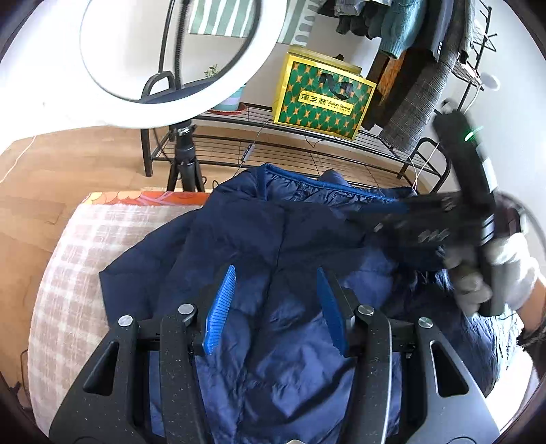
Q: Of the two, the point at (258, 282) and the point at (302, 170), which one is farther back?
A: The point at (302, 170)
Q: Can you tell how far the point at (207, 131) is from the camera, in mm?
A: 974 mm
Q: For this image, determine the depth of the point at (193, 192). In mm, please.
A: 284 mm
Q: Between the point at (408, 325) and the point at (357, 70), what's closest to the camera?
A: The point at (408, 325)
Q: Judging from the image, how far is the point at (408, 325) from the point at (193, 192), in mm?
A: 288 mm
